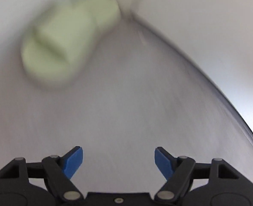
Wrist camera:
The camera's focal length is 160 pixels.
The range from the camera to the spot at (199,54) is 36 centimetres.
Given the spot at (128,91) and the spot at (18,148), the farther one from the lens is the spot at (128,91).
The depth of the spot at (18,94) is 27 centimetres.
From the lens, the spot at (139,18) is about 37 centimetres away.
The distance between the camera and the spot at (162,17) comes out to 33 centimetres.
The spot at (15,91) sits 27 centimetres from the camera.
